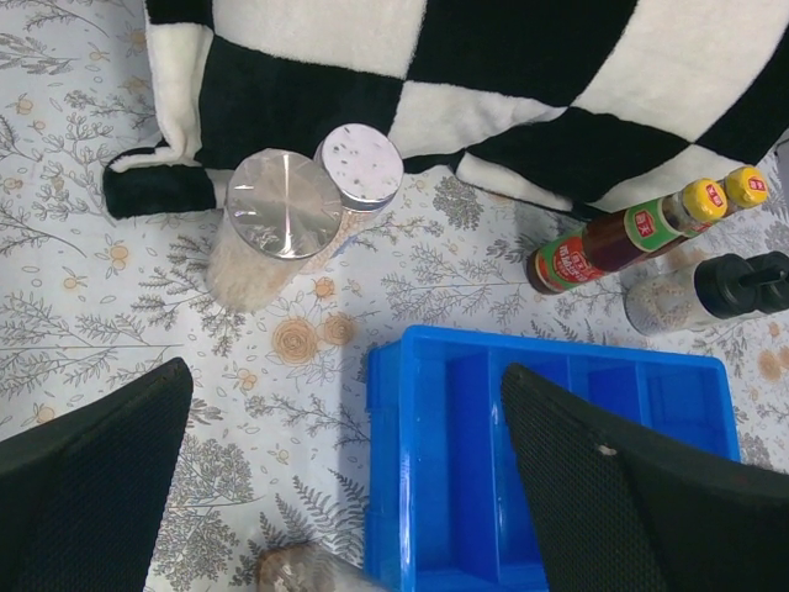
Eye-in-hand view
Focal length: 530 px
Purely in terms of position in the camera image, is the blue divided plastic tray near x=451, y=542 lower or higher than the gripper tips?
In the camera image, the blue divided plastic tray near x=451, y=542 appears lower than the gripper tips.
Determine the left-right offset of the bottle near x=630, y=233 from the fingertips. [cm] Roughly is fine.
Something like 23 centimeters right.
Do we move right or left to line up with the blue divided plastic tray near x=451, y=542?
Right, that's it.
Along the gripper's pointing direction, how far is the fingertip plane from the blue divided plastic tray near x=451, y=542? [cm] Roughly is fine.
Still 5 centimeters.
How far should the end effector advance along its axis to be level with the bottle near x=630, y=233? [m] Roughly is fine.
0.25 meters forward.
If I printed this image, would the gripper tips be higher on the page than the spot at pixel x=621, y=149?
No.
